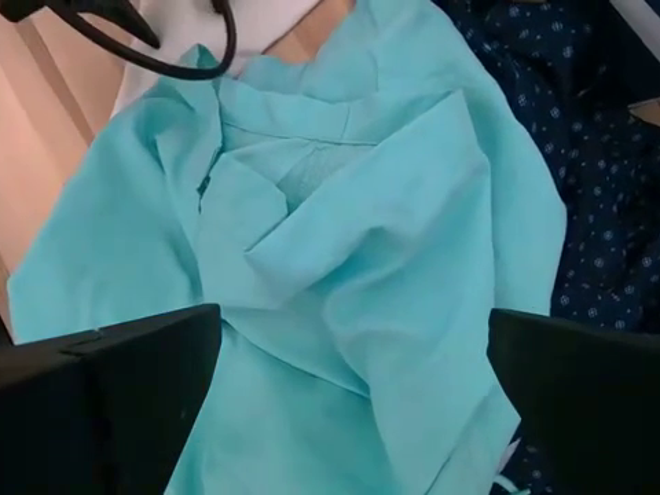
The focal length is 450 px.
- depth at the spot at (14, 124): 36.0 cm.
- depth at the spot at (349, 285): 19.3 cm.
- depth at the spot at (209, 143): 25.8 cm.
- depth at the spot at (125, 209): 30.3 cm.
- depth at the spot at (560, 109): 23.4 cm.
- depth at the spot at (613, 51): 23.3 cm.
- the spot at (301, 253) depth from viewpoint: 18.0 cm.
